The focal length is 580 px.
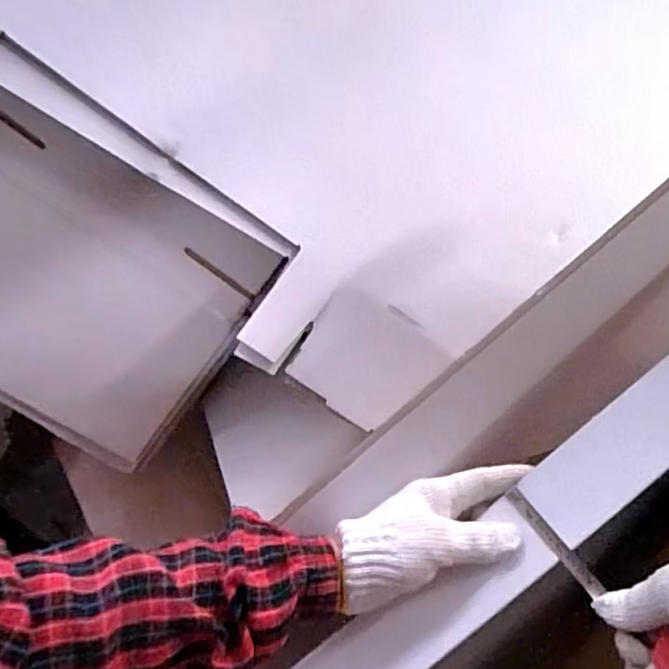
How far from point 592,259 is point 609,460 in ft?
0.474

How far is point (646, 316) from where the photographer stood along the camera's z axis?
0.450 metres

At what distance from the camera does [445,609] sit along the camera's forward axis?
0.357m

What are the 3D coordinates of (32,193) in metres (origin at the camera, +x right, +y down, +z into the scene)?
(-0.300, -0.136, 0.668)

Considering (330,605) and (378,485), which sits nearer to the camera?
(330,605)

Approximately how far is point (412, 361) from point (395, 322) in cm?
4.6

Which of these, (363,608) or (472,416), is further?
(472,416)

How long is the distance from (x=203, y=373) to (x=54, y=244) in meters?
0.202

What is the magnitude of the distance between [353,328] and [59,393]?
340 millimetres

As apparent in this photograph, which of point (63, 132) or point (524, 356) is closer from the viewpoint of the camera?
point (524, 356)

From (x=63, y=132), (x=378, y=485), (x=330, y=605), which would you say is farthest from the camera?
(x=63, y=132)

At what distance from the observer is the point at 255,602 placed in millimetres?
318

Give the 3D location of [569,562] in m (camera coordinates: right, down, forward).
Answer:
(0.155, 0.151, 0.343)

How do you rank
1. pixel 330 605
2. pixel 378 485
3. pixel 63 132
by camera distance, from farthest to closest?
pixel 63 132, pixel 378 485, pixel 330 605

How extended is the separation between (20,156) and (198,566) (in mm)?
508

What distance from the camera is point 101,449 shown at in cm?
68.8

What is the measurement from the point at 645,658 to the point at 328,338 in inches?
15.92

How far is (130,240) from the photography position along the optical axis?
2.203 feet

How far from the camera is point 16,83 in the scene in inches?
24.53

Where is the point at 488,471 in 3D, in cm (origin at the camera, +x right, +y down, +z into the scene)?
(11.2, 9.9, 38.8)

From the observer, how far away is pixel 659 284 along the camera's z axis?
44.6 cm

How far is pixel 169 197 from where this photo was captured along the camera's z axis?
0.645m

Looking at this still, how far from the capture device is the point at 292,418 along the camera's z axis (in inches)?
27.50
